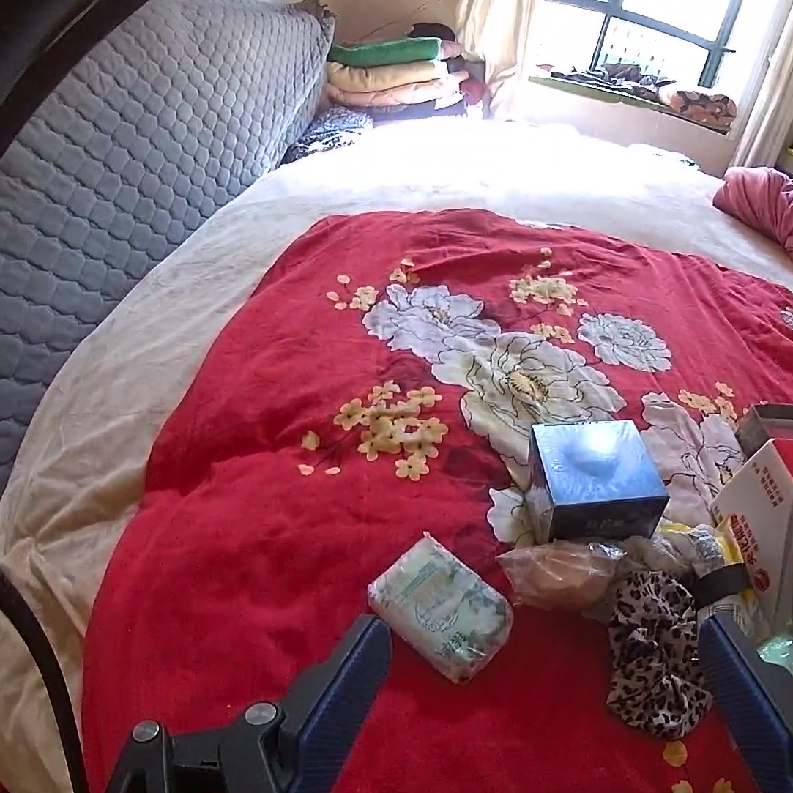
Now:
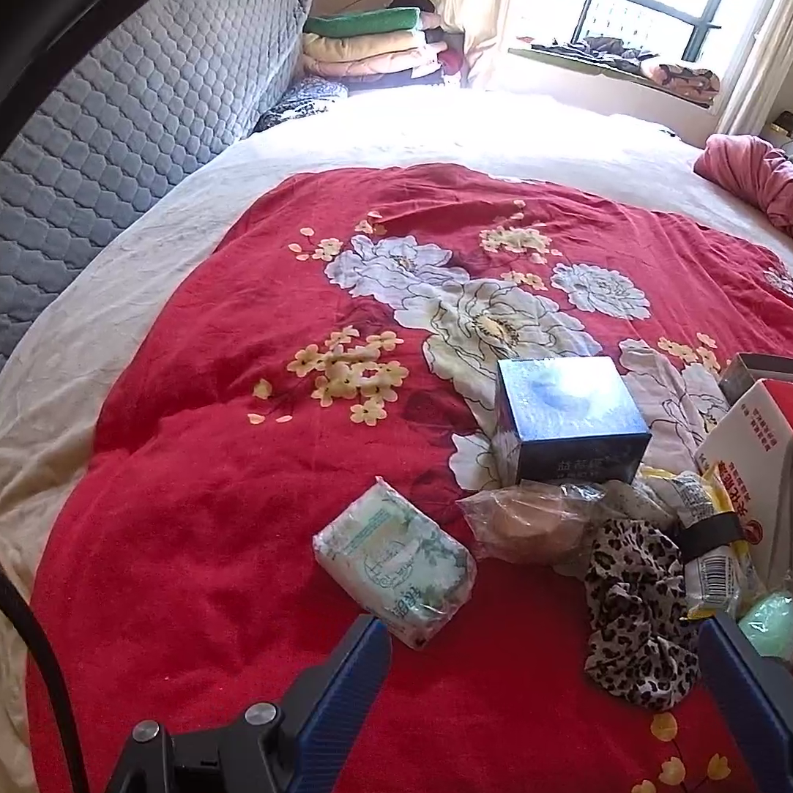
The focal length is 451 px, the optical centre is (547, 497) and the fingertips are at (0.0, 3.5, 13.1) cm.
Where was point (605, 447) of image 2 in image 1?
[628, 508]
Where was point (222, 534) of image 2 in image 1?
[280, 578]
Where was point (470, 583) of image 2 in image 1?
[508, 628]
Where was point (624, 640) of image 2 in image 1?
[641, 678]
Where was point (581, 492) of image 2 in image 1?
[606, 550]
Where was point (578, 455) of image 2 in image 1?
[604, 515]
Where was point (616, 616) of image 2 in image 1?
[635, 658]
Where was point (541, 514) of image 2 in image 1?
[571, 571]
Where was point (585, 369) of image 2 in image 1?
[610, 433]
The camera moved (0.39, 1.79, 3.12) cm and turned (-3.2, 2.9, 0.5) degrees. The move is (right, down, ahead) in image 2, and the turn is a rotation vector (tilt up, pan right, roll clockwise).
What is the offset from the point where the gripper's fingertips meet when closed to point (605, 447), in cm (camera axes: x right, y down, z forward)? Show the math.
In image 1: (628, 508)
Lens distortion: small
Without the rotation = (628, 508) rotated by (3.2, -2.9, -0.5) degrees = (605, 482)
Shift in y = 482 - 447 = 35 px
Pixels from centre = 482 - 497 = -15 px
Depth = (focal length * move down - pixels from centre * move ahead) / shift = (451 * 1.79 - (-15) * 3.12) / 35 = (807.29 - (-46.8)) / 35 = 854.09 / 35 = 24.4 cm
Right of the camera = (x - centre x) * depth / focal length = (605 - 547) * 24.4 / 451 = 3.1 cm
Down from the camera = (y - centre y) * depth / focal length = (447 - 497) * 24.4 / 451 = -2.7 cm
Offset = (right, down, depth) - fingertips = (3.1, -2.7, 24.4) - (0.0, 3.5, 13.1) = (3.1, -6.2, 11.3) cm
Between the fingers? no
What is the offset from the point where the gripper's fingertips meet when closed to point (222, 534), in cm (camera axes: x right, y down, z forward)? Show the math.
In image 1: (280, 578)
Lens distortion: too large to triangulate
Depth by eye ~ 20.2 cm
Right of the camera ~ -18.0 cm
Down from the camera ~ 2.0 cm
Offset = (right, down, depth) - fingertips = (-18.0, 2.0, 20.2) - (0.0, 3.5, 13.1) = (-18.0, -1.5, 7.1) cm
Between the fingers? no
